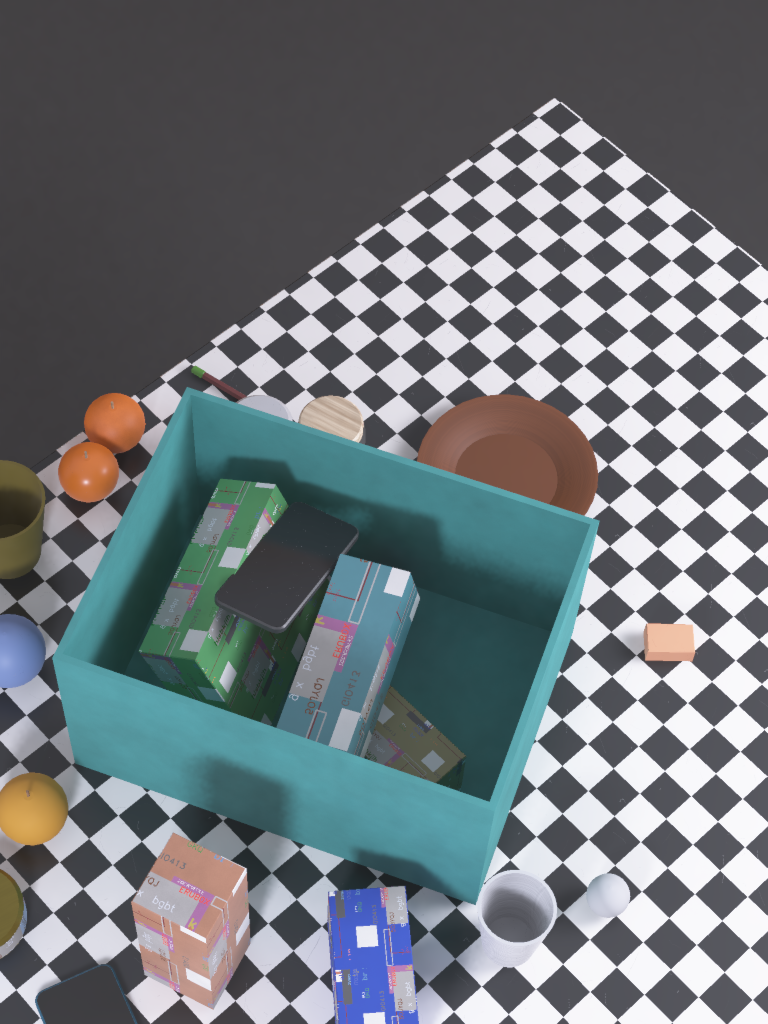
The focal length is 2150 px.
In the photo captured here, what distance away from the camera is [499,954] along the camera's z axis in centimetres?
190.4

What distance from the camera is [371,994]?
1845 mm

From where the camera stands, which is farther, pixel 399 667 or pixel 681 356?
pixel 681 356

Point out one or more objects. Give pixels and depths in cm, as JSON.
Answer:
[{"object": "cup", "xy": [514, 916], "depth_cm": 195.8}]

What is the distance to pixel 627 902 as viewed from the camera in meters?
1.95

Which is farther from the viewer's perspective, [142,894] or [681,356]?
[681,356]

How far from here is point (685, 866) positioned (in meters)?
2.00

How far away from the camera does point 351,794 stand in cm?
185.7

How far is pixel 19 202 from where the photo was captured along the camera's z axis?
3217mm

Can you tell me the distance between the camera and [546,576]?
2.03 meters

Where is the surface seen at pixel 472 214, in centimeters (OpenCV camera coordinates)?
(9.8, -33.0, 238.2)

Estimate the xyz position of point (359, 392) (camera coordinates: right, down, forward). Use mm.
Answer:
(-26, -126, 2255)

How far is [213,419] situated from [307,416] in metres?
0.12

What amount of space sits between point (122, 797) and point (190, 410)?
0.37 metres

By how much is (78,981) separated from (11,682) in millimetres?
293

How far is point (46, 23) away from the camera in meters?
3.40

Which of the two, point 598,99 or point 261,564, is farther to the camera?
point 598,99

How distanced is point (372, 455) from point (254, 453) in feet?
0.44
